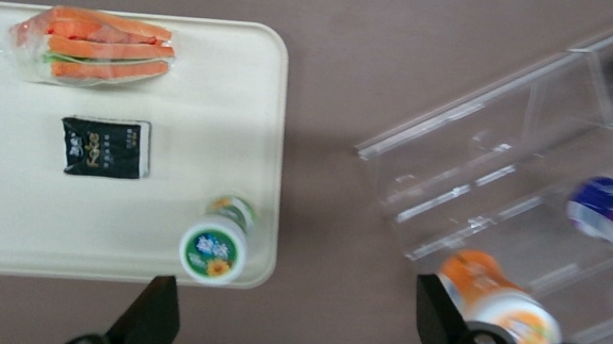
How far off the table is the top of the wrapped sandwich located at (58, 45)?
~78 mm
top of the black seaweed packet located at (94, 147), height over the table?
~32 mm
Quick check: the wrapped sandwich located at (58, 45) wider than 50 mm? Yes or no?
yes
